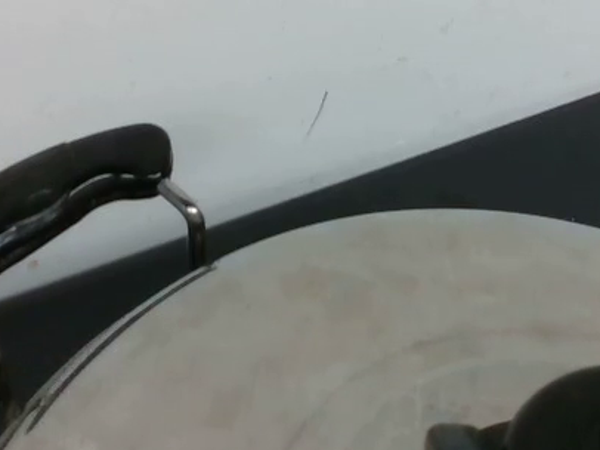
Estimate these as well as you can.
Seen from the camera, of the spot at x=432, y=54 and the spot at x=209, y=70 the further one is the spot at x=432, y=54.
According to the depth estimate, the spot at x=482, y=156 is 563 mm from the camera.
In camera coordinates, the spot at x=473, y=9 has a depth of 489 mm.
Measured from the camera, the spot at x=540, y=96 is 582 mm away.
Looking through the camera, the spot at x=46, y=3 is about 348 mm away.
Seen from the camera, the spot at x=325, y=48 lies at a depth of 447 mm.
